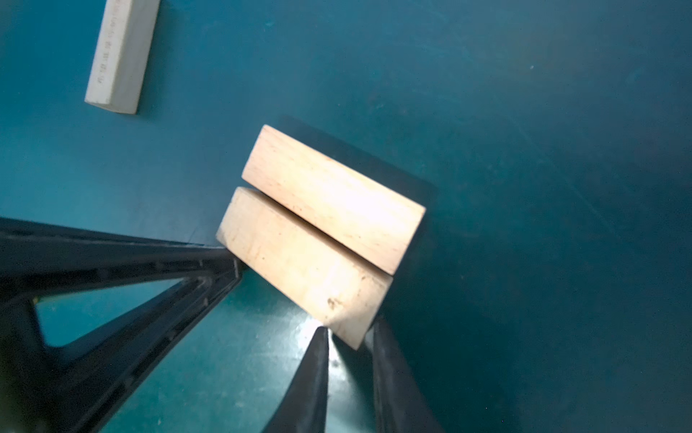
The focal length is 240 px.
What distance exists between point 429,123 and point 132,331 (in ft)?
0.43

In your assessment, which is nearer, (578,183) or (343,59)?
(578,183)

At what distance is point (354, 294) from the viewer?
0.281 feet

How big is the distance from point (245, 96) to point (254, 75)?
1.2 centimetres

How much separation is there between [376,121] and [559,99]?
0.07 metres

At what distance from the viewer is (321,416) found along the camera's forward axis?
0.254ft

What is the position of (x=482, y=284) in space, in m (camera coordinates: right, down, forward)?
(0.049, 0.029, 0.088)

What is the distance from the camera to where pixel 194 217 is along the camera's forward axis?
0.13 metres

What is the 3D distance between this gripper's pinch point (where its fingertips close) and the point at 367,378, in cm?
1.9

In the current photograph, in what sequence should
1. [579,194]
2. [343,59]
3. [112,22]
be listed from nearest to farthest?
1. [579,194]
2. [343,59]
3. [112,22]

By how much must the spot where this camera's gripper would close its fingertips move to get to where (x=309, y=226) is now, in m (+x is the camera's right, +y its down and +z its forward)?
(-0.015, -0.040, 0.005)

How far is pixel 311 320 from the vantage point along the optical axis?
0.11 meters

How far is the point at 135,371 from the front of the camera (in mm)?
77

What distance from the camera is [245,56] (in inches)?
5.27

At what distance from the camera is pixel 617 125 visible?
0.265 feet

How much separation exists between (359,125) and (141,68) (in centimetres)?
15.3

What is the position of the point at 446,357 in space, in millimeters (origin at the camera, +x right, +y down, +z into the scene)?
(37, 55, 90)

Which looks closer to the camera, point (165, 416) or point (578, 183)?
point (578, 183)

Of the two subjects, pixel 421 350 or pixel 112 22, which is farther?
pixel 112 22

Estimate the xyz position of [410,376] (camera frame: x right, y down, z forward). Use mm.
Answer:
(18, 46, 68)

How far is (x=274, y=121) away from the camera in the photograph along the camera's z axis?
0.406ft

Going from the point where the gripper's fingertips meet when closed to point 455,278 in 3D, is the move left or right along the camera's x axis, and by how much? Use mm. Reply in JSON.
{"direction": "right", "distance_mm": 41}

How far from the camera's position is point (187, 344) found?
5.02 inches

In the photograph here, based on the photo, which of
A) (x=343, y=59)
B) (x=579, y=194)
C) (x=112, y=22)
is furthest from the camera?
(x=112, y=22)

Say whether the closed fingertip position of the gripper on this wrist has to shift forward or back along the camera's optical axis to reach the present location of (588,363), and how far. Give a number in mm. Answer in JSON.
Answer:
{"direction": "back", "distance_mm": 17}

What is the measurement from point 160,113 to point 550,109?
0.20m
